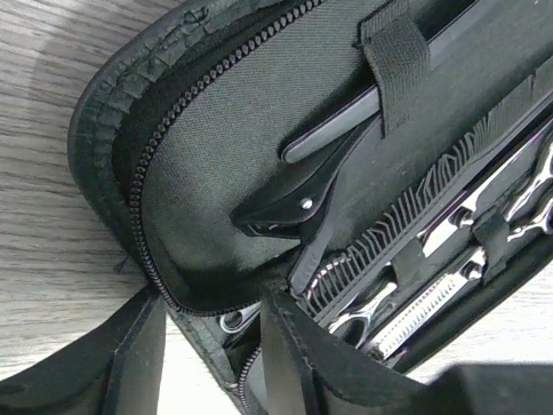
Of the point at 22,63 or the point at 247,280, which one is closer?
the point at 22,63

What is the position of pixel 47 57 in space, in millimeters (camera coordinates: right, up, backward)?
(-48, 32, -100)

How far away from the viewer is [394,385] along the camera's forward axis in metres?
0.07

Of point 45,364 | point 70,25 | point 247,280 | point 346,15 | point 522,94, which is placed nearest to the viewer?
point 45,364

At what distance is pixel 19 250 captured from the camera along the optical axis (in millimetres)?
115

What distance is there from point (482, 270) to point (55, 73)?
0.21 meters

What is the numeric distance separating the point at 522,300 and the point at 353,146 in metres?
0.24

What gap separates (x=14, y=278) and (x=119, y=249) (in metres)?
0.03

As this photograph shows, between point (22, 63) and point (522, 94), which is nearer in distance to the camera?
point (22, 63)

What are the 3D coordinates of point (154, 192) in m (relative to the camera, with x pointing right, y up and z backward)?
(-0.030, 0.004, -0.121)

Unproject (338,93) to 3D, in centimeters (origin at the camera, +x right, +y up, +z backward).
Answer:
(1.7, 3.1, -14.1)

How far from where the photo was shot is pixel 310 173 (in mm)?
148

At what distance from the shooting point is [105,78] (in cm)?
10.5

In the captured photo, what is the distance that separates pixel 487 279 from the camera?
0.25 meters

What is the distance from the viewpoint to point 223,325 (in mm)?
159

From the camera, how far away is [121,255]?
13.3 cm

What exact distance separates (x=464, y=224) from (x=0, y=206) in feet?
0.60

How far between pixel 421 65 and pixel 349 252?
66 mm

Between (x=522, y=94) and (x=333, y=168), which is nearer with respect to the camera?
(x=333, y=168)

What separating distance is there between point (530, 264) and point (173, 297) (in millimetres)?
201

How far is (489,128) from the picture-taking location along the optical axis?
19.8 cm

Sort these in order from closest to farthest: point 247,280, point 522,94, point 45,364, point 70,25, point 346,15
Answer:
point 45,364 < point 70,25 < point 346,15 < point 247,280 < point 522,94

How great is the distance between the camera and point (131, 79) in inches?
4.28
